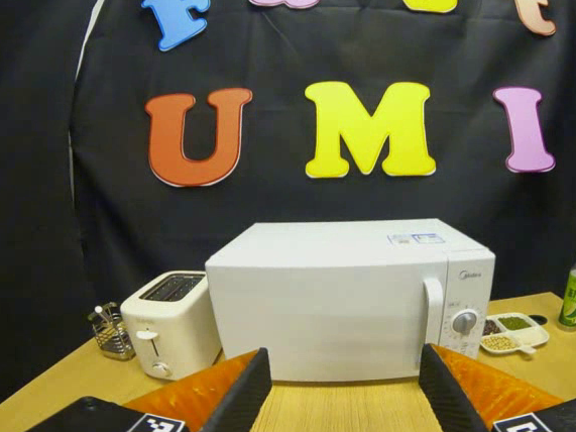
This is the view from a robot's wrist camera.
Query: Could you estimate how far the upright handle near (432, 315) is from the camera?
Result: 34.8 centimeters
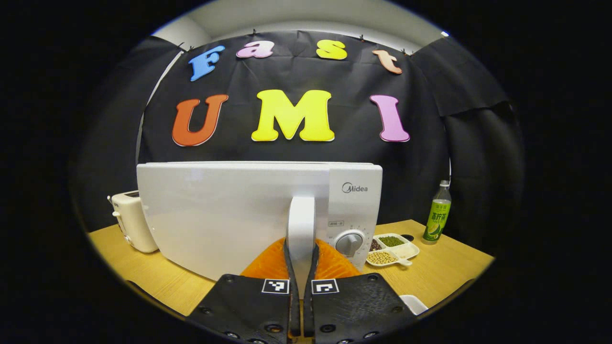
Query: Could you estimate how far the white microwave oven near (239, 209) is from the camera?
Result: 15.1 centimeters
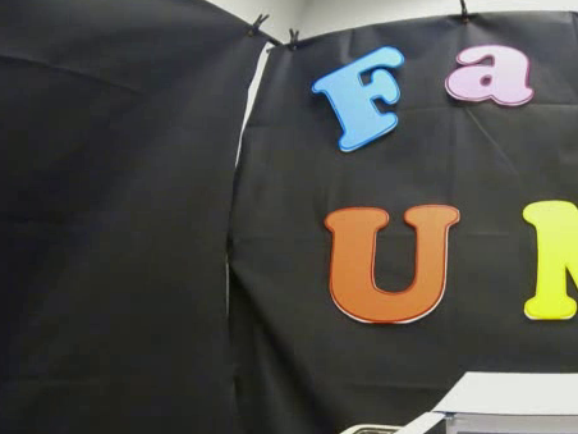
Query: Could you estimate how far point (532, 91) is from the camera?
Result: 83.1 centimeters
